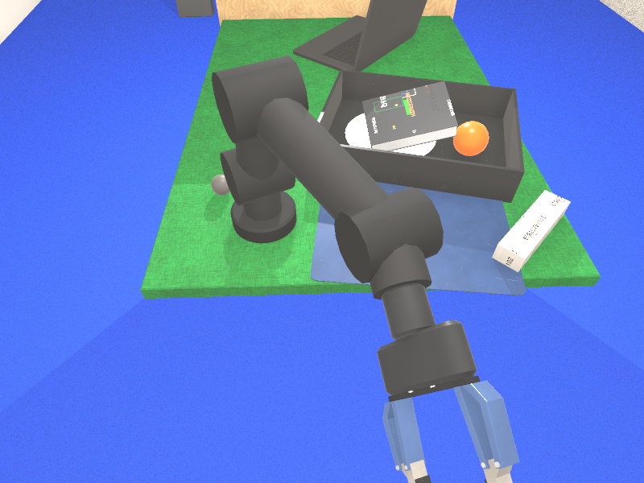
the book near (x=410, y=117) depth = 34.6 inches.
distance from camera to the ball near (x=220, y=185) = 32.2 inches.
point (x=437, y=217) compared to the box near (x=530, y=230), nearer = Point (x=437, y=217).
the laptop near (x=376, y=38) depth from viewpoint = 44.4 inches.
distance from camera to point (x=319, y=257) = 29.1 inches.
